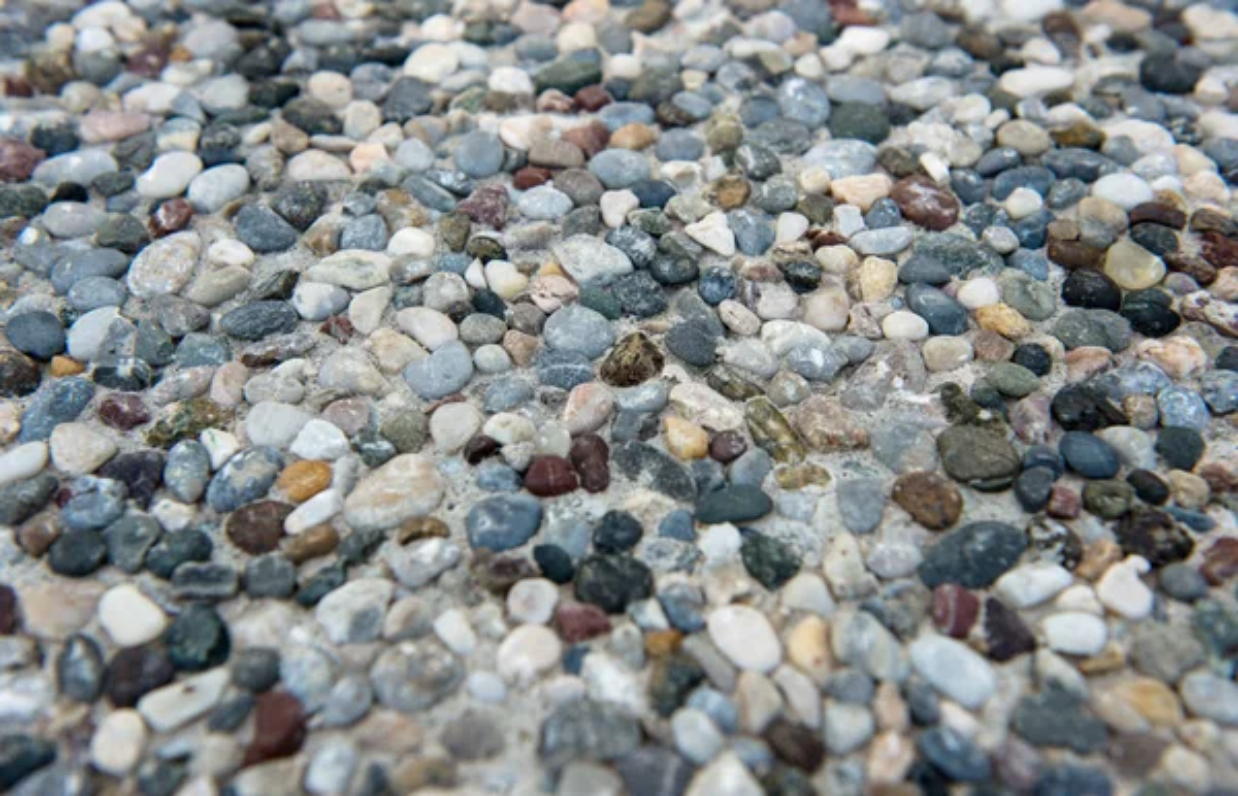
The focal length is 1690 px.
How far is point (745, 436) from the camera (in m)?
0.326
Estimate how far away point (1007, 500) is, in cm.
31.7
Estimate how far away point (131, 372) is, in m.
0.339
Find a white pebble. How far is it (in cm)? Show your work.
Pixel: (745, 638)
Opposite edges: (714, 611), (776, 665)
Size in pixels = √((776 − 714)² + (665 − 611)²) = 82 px
True size ≈ 1.4 cm
Distance from the camera = focal length × true size ÷ size in pixels = 1690 × 1.4 ÷ 82 = 28.9 cm
